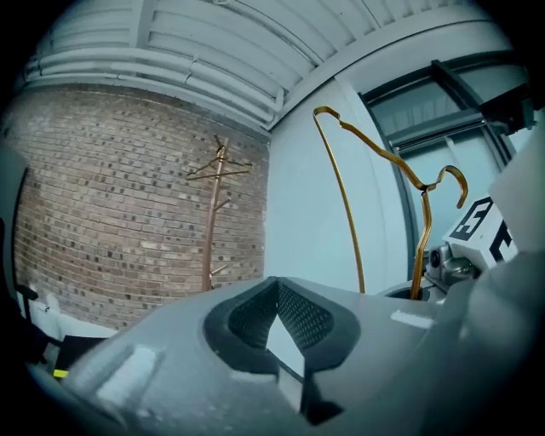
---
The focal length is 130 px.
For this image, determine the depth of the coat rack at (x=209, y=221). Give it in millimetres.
494
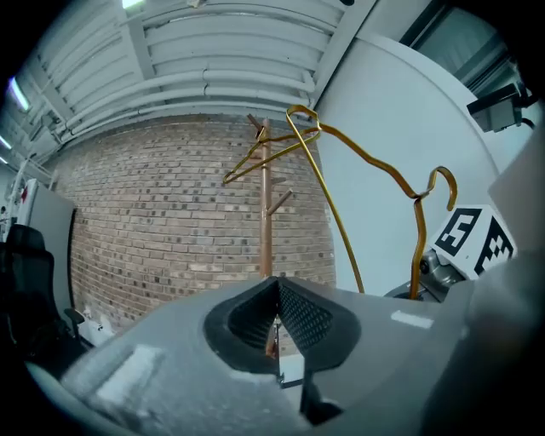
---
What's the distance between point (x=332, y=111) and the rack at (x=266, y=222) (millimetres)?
1219
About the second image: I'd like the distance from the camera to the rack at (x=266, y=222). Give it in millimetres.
330
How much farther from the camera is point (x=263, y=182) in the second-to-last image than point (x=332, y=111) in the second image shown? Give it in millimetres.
455
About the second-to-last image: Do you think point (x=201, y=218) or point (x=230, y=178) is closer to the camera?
point (x=201, y=218)
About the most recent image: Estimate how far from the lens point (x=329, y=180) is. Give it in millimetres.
1001
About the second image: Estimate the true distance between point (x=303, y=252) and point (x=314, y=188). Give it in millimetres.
527
